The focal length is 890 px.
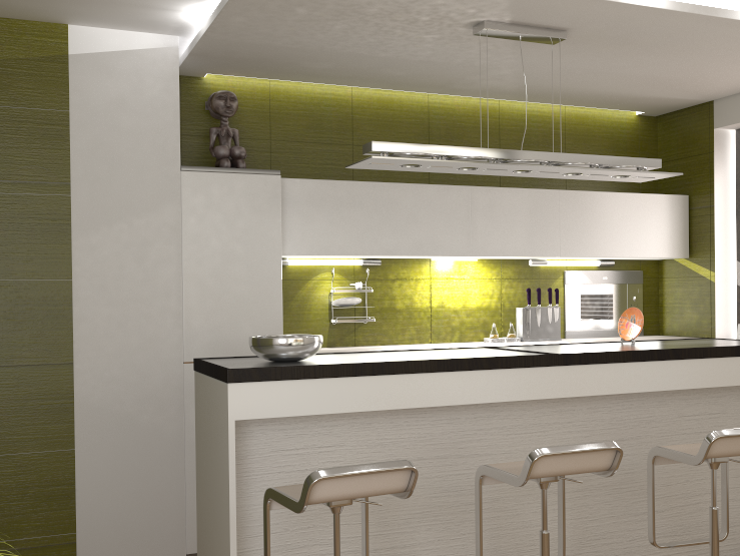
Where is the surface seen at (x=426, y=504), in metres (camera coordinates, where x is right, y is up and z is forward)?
(0.25, -0.99, 3.87)

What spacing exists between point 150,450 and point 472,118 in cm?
292

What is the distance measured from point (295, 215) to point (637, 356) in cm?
203

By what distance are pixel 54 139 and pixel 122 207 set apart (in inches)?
17.8

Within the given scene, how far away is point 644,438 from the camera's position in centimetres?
432

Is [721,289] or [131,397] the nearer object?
[131,397]

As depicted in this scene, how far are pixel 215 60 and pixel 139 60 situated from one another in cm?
42

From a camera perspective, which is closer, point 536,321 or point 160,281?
point 160,281

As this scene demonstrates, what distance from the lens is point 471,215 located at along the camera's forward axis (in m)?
5.43

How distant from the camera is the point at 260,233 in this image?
4.80m

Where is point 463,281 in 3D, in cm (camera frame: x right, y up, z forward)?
(61, -2, 577)

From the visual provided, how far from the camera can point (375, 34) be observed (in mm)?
4343

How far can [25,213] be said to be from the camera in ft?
14.3

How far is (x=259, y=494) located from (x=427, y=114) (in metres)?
2.97

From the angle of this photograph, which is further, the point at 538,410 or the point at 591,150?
the point at 591,150

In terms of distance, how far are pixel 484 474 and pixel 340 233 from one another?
81.3 inches

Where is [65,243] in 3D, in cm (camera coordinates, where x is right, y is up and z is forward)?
(-149, 17, 442)

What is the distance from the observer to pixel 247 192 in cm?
478

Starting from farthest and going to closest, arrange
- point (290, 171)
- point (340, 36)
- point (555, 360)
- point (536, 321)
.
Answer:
point (536, 321) → point (290, 171) → point (340, 36) → point (555, 360)

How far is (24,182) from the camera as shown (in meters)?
4.36

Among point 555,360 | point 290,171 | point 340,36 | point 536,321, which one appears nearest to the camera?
point 555,360

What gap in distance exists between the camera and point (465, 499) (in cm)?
394

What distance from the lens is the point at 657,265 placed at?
20.9 feet
